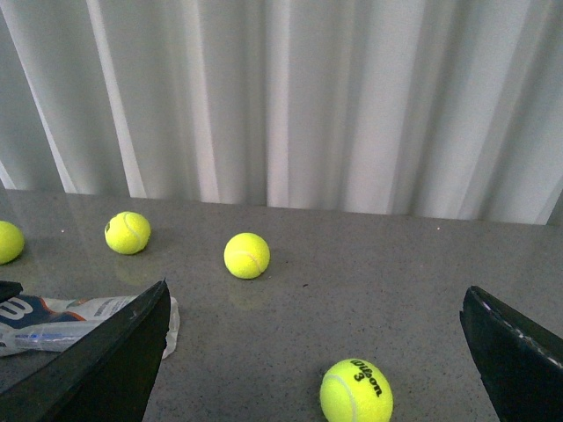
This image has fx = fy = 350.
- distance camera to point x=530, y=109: 596 mm
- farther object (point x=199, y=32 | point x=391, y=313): point x=199, y=32
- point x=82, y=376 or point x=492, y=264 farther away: point x=492, y=264
